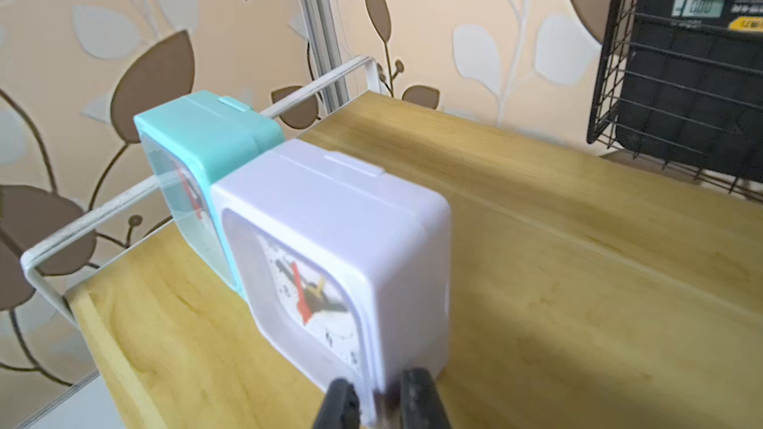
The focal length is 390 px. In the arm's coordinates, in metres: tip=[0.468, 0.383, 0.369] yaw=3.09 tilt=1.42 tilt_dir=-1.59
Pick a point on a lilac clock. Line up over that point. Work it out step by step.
Lilac clock: pixel (348, 223)
Spot straight below the gripper: (375, 400)
Offset right in the picture ≈ 0.000 m
Offset up in the picture ≈ 0.018 m
Picture right, in the arm's axes = (cos(yaw), sin(yaw)) = (cos(3.09), sin(3.09)) = (-0.999, 0.052)
Picture up, in the arm's axes = (-sin(yaw), cos(yaw)) = (-0.052, -0.999)
Move = offset right × picture right + offset up × picture up = 0.000 × (-0.999, 0.052) + 0.018 × (-0.052, -0.999) = (-0.001, -0.018) m
Goal = tip + move = (0.468, 0.383) + (-0.001, -0.018) = (0.467, 0.365) m
Length of the move = √((-0.001)² + (-0.018)²) = 0.018 m
Lined up to begin with (within 0.02 m)? 0.018 < 0.02, so yes
